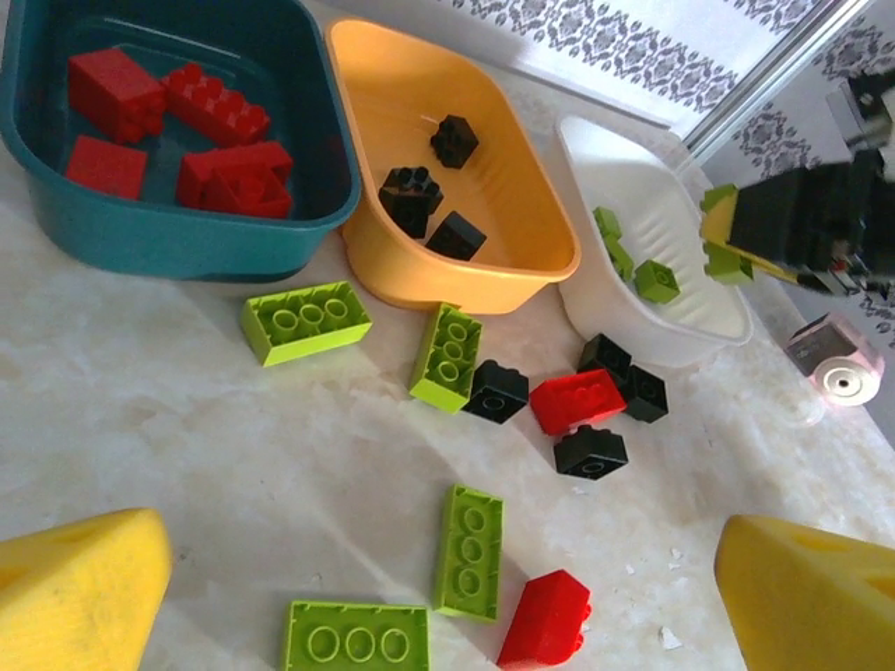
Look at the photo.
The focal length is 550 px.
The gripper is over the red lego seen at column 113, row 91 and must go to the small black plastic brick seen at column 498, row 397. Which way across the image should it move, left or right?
right
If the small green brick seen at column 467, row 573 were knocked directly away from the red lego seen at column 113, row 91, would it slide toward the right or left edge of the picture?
right
